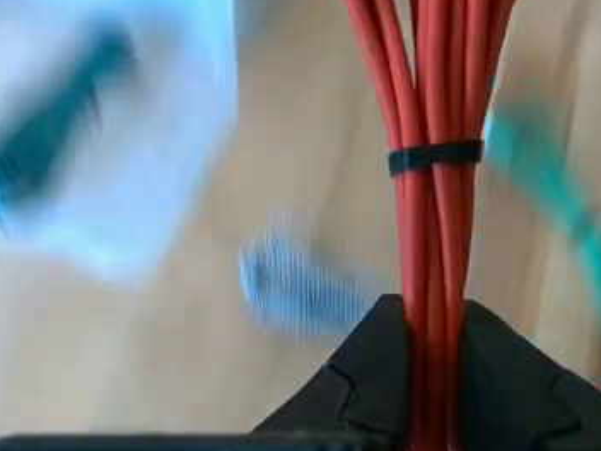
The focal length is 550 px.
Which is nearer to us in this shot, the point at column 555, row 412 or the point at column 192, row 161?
the point at column 555, row 412
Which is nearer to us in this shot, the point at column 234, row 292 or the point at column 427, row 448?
the point at column 427, row 448
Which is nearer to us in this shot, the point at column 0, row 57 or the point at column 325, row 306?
the point at column 325, row 306
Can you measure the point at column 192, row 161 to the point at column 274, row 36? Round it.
approx. 0.09 m
